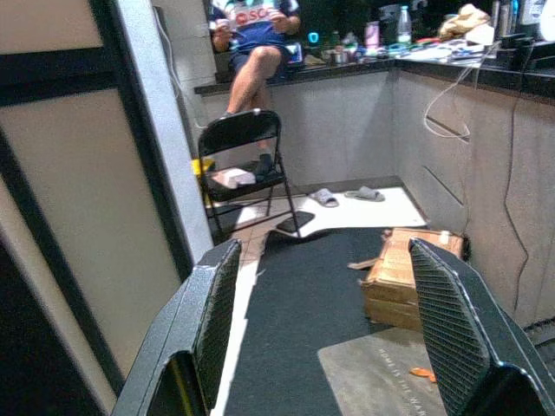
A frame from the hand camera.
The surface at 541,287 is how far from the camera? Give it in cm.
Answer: 90.2 cm
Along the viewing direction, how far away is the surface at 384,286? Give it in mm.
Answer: 1180 mm
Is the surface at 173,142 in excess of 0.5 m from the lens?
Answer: yes
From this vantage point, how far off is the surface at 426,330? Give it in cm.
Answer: 9.8 cm
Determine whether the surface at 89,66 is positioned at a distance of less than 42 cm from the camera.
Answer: no
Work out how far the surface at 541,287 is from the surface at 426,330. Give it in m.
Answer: 1.028 m
